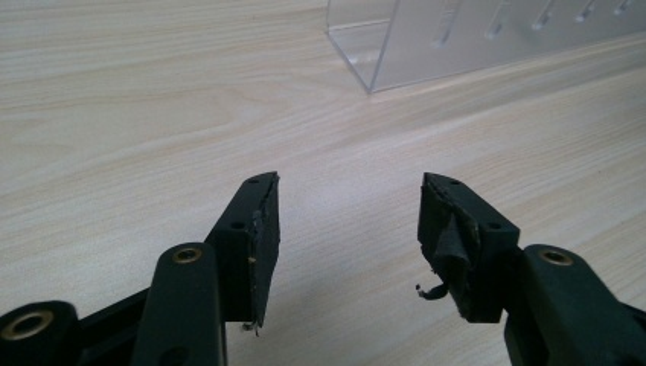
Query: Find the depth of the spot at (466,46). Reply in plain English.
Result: From the viewpoint of this photo, the spot at (466,46) is 19.3 cm away.
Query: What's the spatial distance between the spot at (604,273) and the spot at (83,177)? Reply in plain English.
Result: Going straight from the spot at (604,273) to the spot at (83,177) covers 24.0 cm.
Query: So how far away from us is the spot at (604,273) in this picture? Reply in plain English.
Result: From where the picture was taken, the spot at (604,273) is about 15.0 cm away.
